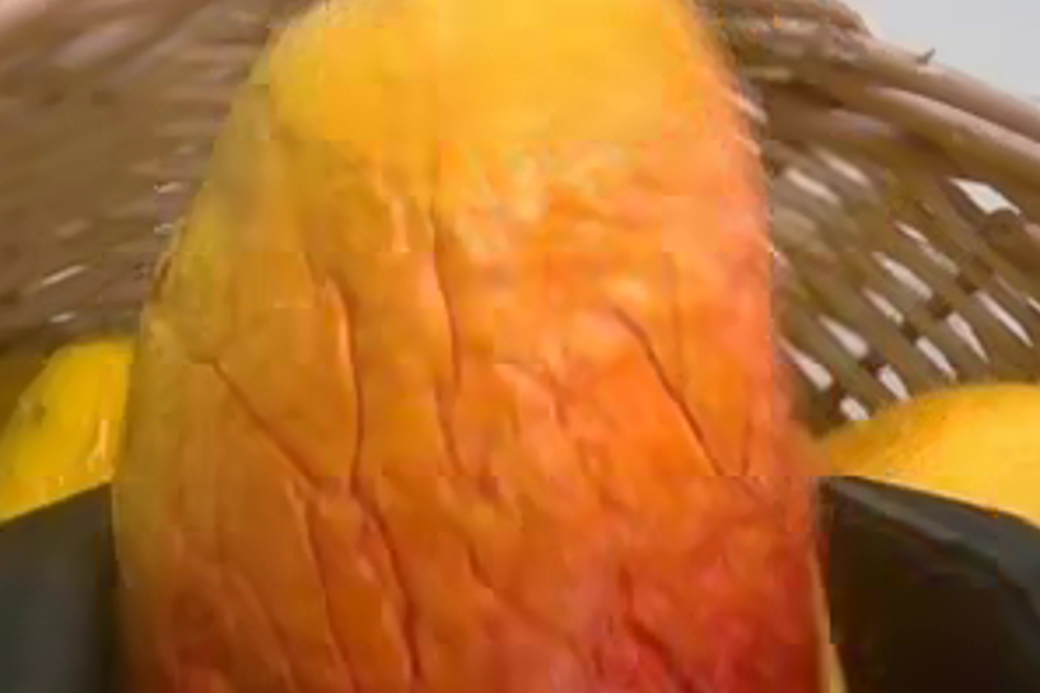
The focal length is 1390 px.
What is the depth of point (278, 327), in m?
0.08
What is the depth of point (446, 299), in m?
0.08
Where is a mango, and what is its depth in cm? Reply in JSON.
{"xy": [484, 596], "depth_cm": 7.3}
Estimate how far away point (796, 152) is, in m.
0.19
